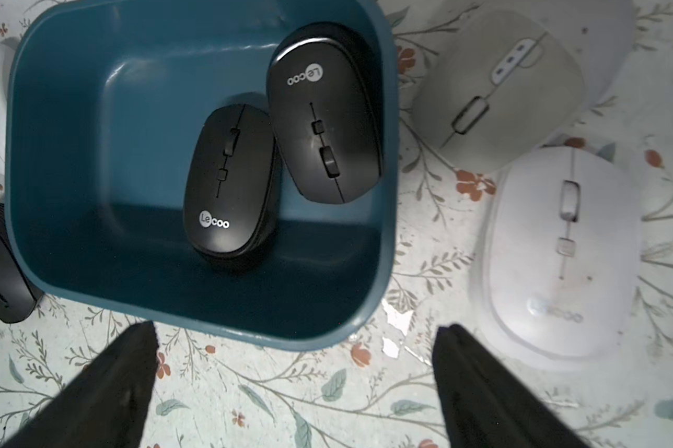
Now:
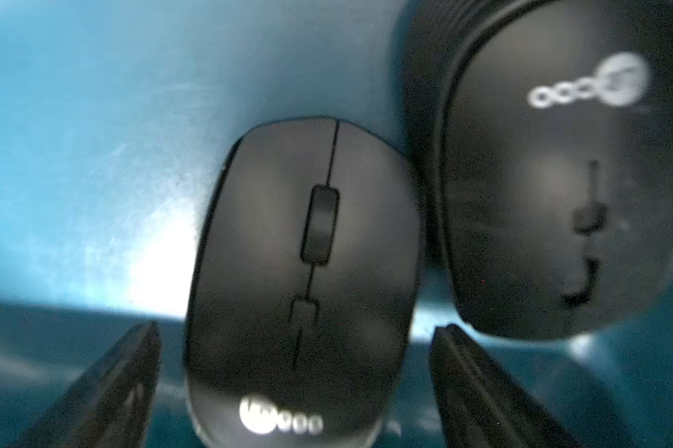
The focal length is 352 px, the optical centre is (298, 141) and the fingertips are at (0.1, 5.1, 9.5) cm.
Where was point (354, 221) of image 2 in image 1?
[244, 140]
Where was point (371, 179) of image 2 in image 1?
[253, 125]
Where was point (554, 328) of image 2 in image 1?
[336, 195]
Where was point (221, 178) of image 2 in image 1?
[202, 130]
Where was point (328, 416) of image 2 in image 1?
[231, 220]
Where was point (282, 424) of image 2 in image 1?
[214, 222]
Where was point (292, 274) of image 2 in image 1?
[219, 160]
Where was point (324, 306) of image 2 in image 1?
[229, 172]
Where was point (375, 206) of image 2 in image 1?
[253, 135]
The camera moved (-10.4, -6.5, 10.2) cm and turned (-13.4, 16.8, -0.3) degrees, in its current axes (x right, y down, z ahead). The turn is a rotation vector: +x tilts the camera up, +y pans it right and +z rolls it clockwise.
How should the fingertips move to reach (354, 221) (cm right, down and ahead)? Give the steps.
In image 1: (244, 140)
Lens distortion: small
With the camera's turn undone = (244, 140) rotated by (13.4, -16.8, 0.3) degrees = (126, 51)
Shift in x = 126 − 354 = -228 px
Pixels from centre = 126 − 298 = -172 px
Depth = (focal length × move right − pixels from centre × move ahead) / shift = (352 × (-10.4) − (-172) × 10.2) / (-228) = (-3660.8 − (-1754.4)) / (-228) = -1906.4 / (-228) = 8.4 cm
Right of the camera = (x − centre x) × depth / focal length = (354 − 298) × 8.4 / 352 = 1.3 cm
Down from the camera = (y − centre y) × depth / focal length = (221 − 141) × 8.4 / 352 = 1.9 cm
Offset = (right, down, depth) − fingertips = (1.3, 1.9, 8.4) − (0.1, 5.1, 9.5) = (1.2, -3.2, -1.1) cm
Between the fingers? no
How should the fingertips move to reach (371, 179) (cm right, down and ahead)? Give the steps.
In image 1: (253, 125)
Lens distortion: small
With the camera's turn undone = (253, 125) rotated by (13.4, -16.8, 0.3) degrees = (136, 34)
Shift in x = 136 − 371 = -235 px
Pixels from centre = 136 − 298 = -162 px
Depth = (focal length × move right − pixels from centre × move ahead) / shift = (352 × (-10.4) − (-162) × 10.2) / (-235) = (-3660.8 − (-1652.4)) / (-235) = -2008.4 / (-235) = 8.5 cm
Right of the camera = (x − centre x) × depth / focal length = (371 − 298) × 8.5 / 352 = 1.8 cm
Down from the camera = (y − centre y) × depth / focal length = (179 − 141) × 8.5 / 352 = 0.9 cm
Offset = (right, down, depth) − fingertips = (1.8, 0.9, 8.5) − (0.1, 5.1, 9.5) = (1.7, -4.2, -1.0) cm
Between the fingers? no
